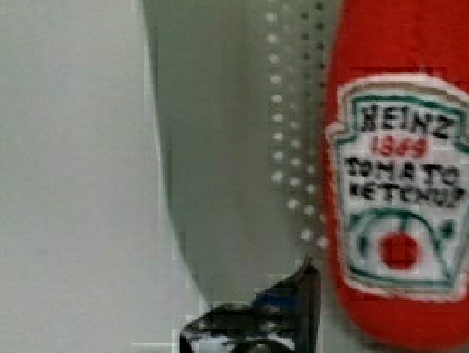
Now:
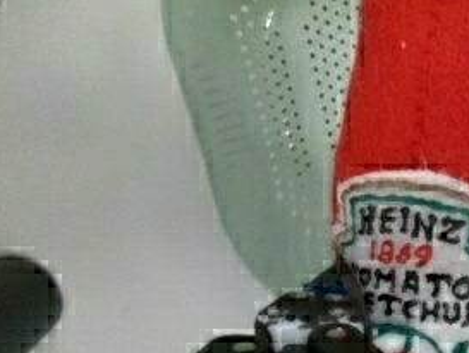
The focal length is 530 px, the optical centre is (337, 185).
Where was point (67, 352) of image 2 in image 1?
out of view
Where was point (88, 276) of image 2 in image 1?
out of view
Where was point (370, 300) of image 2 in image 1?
moved
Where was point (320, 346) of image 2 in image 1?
on the gripper
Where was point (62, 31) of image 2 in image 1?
out of view
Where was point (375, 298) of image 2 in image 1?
moved
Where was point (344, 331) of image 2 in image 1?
on the gripper
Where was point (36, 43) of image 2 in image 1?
out of view
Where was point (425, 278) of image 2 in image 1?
moved
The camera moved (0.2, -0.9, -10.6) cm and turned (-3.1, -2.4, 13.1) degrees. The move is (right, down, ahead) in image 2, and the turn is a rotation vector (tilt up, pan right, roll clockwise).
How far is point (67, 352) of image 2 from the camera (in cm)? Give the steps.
Same point in image 1: out of view, so can't triangulate
Depth ≈ 29.5 cm
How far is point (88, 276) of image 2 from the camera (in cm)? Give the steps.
Same point in image 1: out of view, so can't triangulate
Depth ≈ 30.1 cm
